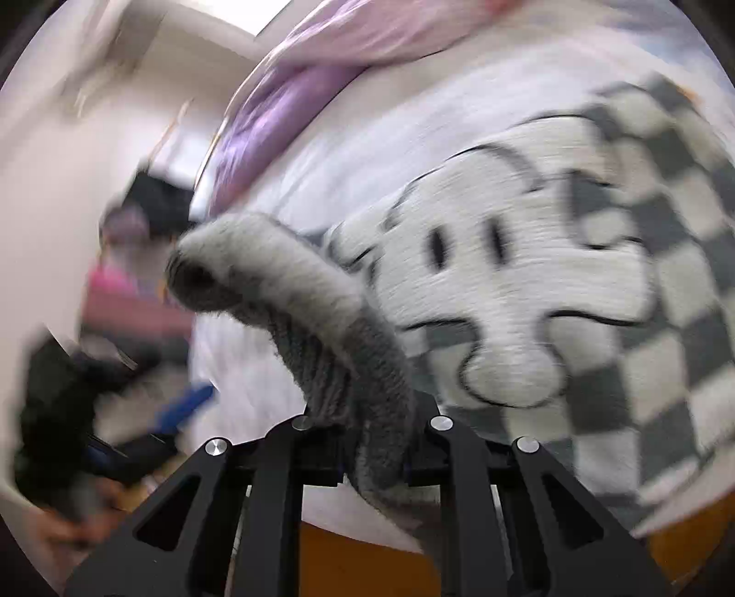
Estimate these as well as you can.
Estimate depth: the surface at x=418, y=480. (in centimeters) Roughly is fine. About 7 centimeters.
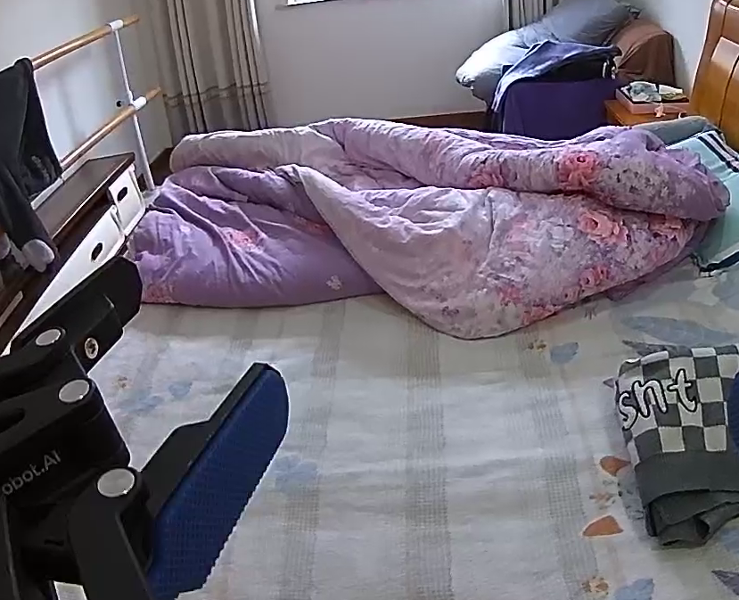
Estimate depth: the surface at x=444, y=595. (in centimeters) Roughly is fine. About 70 centimeters.
